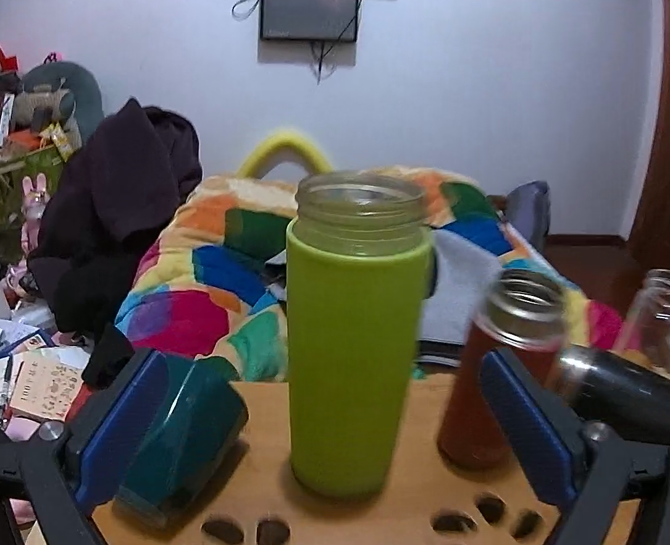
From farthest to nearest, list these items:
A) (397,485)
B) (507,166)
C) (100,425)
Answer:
(507,166) > (397,485) > (100,425)

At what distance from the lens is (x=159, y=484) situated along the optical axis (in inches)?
6.16

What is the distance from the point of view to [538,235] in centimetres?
165.7

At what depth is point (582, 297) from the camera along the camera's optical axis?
0.538 meters

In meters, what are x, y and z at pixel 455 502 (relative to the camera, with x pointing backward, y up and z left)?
(-0.200, -0.146, -0.076)

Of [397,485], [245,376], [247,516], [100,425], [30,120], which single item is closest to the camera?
[100,425]

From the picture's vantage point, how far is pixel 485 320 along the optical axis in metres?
0.192

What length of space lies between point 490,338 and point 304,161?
1599 mm

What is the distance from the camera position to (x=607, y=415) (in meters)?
0.206

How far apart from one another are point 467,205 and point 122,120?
2.759ft

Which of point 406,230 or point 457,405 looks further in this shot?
point 457,405

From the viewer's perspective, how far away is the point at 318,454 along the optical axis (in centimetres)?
18.8

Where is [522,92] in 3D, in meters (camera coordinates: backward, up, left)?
(-1.579, 0.877, -0.952)

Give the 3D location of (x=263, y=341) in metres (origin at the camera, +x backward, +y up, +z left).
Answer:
(-0.477, -0.089, 0.091)

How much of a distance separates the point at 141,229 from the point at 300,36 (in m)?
1.105

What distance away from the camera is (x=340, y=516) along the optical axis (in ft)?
0.635

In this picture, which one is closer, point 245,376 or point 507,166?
point 245,376

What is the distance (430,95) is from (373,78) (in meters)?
0.278

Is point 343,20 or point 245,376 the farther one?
point 343,20

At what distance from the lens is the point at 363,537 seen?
180mm

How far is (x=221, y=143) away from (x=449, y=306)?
4.771ft

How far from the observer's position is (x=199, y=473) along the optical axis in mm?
178

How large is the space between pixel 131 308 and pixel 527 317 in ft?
1.741
